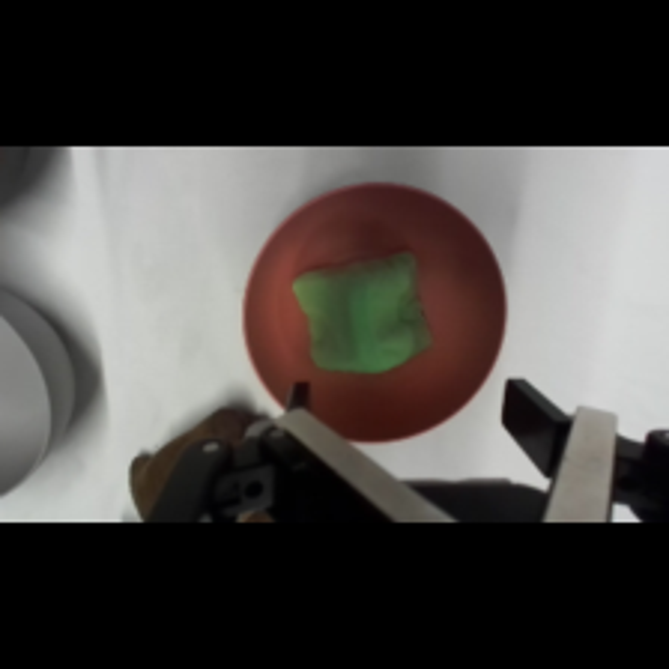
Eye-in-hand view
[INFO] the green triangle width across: 0.08m
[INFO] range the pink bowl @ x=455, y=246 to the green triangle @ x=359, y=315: 0.08m
